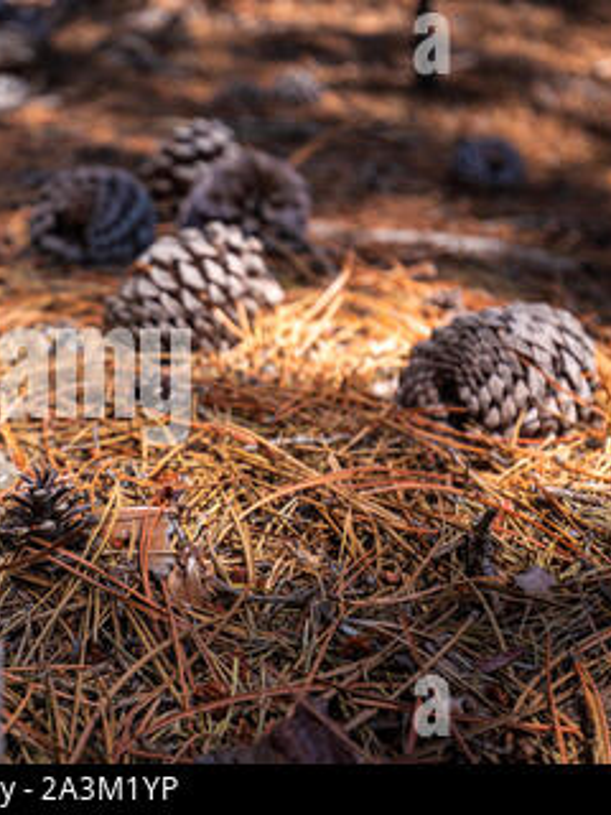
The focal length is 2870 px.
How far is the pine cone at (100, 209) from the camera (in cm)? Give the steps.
Edges: (28, 217), (157, 216)
True span: about 6.6 cm
Span in pixels = sqrt((157 - 28)^2 + (217 - 216)^2) = 129 px
Distance = focal length * true span / span in pixels = 2870 * 6.6 / 129 = 146.8 cm
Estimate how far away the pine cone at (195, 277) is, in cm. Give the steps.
Edges: (107, 298), (284, 298)
True span: about 8.5 cm
Span in pixels = 284 - 107 = 177 px
Distance = focal length * true span / span in pixels = 2870 * 8.5 / 177 = 137.8 cm
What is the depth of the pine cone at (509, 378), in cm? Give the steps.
Edges: (401, 370), (598, 370)
True span: about 9.0 cm
Span in pixels = 598 - 401 = 197 px
Distance = focal length * true span / span in pixels = 2870 * 9.0 / 197 = 131.1 cm
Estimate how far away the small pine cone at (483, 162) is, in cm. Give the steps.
Edges: (450, 164), (525, 164)
True span: about 4.2 cm
Span in pixels = 525 - 450 = 75 px
Distance = focal length * true span / span in pixels = 2870 * 4.2 / 75 = 160.7 cm
